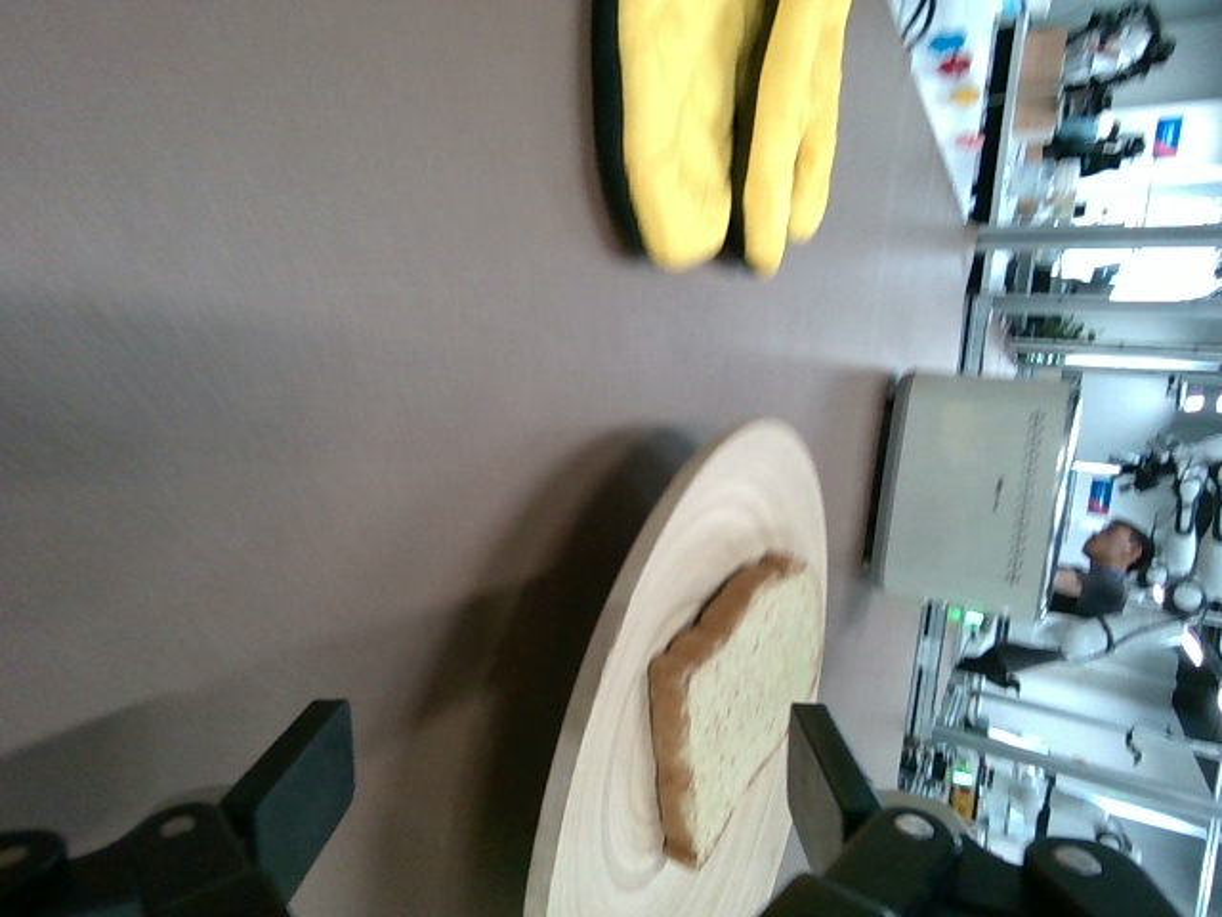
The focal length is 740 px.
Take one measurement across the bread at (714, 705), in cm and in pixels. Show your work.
True size ≈ 13.6 cm
Edge pixels: (658, 792), (805, 568)
Apparent size = sqrt((805 - 658)^2 + (792 - 568)^2) = 268 px
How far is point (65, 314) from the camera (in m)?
0.124
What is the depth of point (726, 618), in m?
0.339
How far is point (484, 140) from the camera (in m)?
0.207
